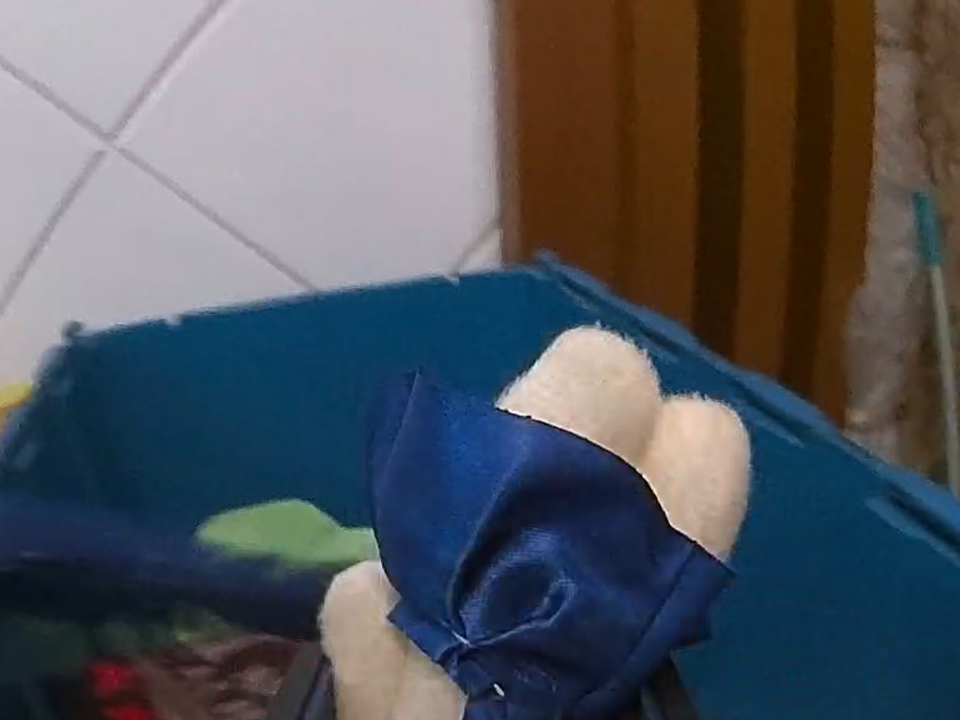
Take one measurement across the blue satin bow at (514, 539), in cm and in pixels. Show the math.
Physical span ≈ 3.6 cm
Edge pixels: (414, 642), (605, 448)
Apparent span = √((605 − 414)² + (642 − 448)²) = 272 px
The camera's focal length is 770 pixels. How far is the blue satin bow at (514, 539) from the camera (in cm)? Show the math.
Depth = focal length × physical span ÷ apparent span = 770 × 3.6 ÷ 272 = 10.2 cm
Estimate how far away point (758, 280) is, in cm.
87.2
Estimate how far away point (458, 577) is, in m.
0.096
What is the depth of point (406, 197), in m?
0.850
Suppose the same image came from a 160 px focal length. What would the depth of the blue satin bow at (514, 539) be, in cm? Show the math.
Depth = focal length × physical span ÷ apparent span = 160 × 3.6 ÷ 272 = 2.1 cm
